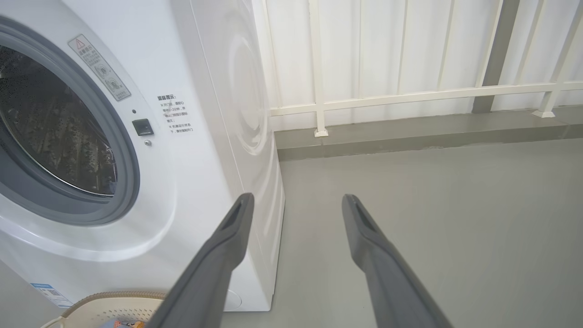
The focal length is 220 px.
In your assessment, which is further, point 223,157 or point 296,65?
point 296,65

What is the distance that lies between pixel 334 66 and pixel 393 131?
1.442 feet

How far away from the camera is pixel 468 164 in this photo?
36.16 inches

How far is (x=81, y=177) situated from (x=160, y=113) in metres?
0.508

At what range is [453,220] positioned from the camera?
2.231ft

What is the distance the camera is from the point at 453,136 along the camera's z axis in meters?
1.033

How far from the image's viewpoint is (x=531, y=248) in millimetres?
560

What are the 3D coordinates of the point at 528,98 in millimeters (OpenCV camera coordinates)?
(1264, -445, 1118)

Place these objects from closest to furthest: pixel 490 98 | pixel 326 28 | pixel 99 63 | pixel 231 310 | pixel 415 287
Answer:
1. pixel 415 287
2. pixel 99 63
3. pixel 231 310
4. pixel 326 28
5. pixel 490 98

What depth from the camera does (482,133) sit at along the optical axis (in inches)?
39.89

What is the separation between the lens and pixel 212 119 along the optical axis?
0.952 ft

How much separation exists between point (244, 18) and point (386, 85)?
34.06 inches

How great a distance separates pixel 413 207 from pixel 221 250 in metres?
0.815

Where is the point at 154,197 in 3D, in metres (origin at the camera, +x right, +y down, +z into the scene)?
(-0.223, 0.026, 0.364)

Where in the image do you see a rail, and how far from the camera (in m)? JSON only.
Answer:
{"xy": [409, 96], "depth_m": 1.083}

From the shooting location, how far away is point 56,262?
0.451 meters

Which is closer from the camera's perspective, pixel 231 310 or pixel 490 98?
pixel 231 310

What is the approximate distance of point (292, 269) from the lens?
0.615 meters

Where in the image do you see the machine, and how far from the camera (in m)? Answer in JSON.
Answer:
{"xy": [195, 137], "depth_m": 0.283}
